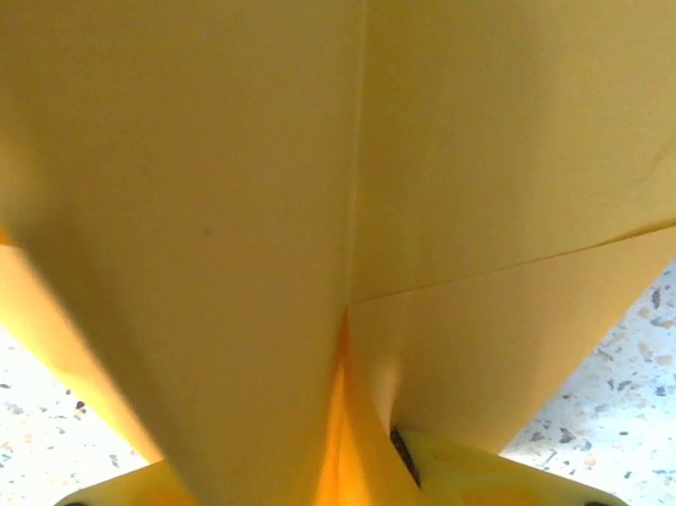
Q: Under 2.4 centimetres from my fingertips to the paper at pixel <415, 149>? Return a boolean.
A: false
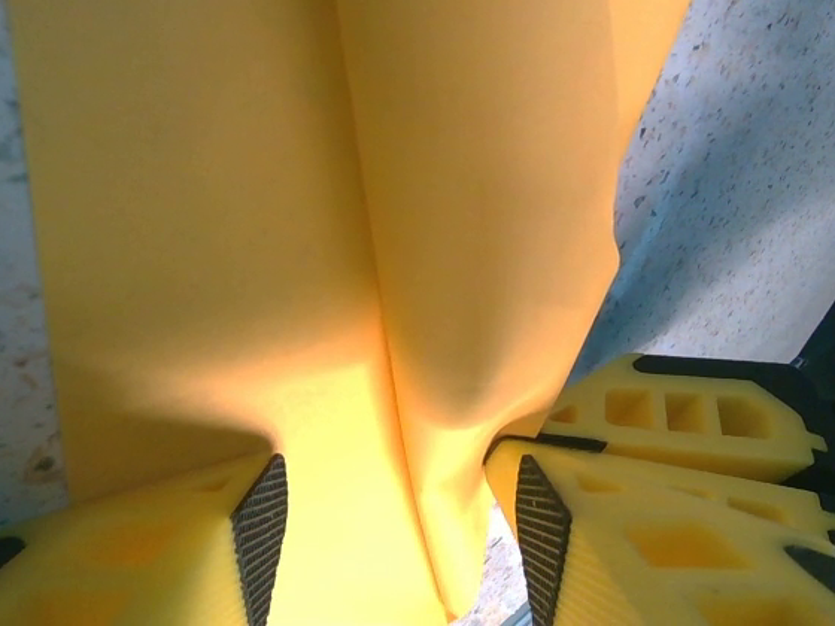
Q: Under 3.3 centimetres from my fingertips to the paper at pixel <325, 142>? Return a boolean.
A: false
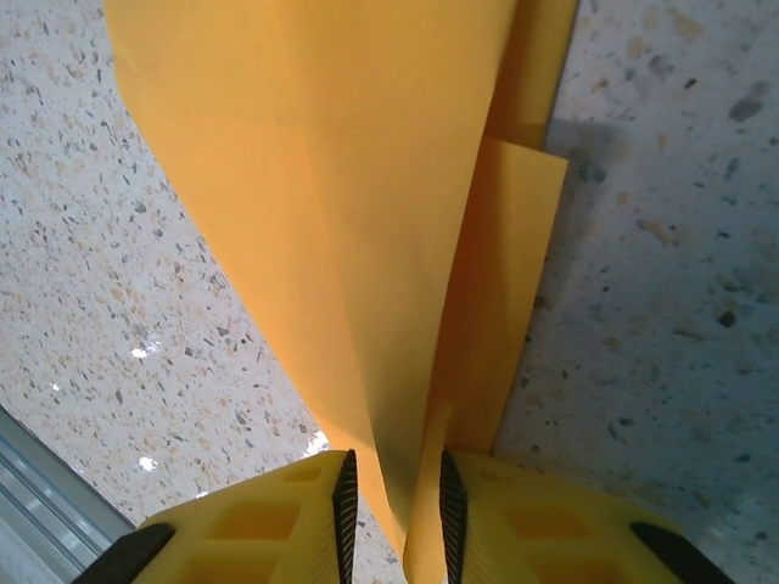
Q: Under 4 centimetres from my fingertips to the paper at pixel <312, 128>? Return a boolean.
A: false
